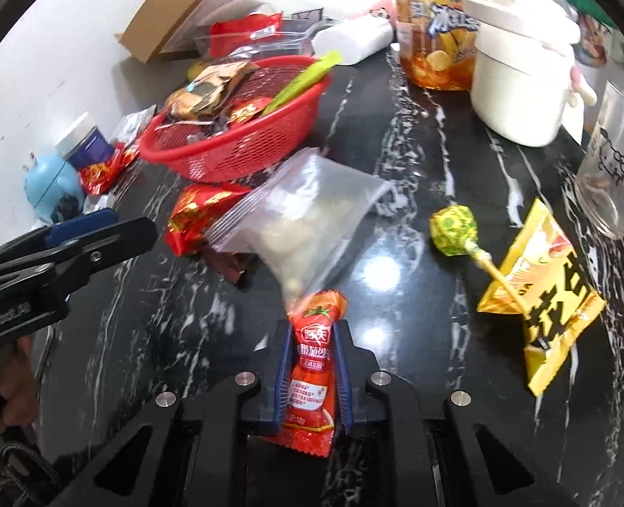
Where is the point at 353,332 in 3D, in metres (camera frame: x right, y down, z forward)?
(0.021, 0.040, 0.128)

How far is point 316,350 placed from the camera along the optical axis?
0.11m

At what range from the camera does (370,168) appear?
18.5cm

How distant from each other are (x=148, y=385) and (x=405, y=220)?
196 mm

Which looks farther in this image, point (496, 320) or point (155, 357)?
point (155, 357)

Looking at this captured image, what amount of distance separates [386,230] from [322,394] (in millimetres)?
101

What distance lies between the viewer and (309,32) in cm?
30.3

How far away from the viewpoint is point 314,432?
0.286 feet

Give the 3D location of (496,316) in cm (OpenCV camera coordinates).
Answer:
(9.9, 3.3, 11.3)

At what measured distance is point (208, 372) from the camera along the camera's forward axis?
0.13m

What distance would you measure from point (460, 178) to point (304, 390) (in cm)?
17.2

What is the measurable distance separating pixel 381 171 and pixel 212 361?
0.555 ft

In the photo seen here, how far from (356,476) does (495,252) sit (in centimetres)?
14.4

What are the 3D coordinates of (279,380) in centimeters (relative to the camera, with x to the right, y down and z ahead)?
(-1.1, 4.1, 7.7)

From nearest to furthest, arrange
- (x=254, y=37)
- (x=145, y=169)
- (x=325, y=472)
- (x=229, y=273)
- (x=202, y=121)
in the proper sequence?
(x=325, y=472) → (x=229, y=273) → (x=202, y=121) → (x=145, y=169) → (x=254, y=37)

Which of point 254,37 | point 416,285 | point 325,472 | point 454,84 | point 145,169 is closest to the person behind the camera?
point 325,472

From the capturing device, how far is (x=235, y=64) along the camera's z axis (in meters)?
0.21

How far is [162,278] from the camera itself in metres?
0.17

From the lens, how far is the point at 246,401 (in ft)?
0.23

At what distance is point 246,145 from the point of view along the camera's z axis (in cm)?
16.0

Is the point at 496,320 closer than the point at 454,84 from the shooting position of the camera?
Yes

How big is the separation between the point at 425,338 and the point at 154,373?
162 millimetres

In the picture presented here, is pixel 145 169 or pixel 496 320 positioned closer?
pixel 496 320
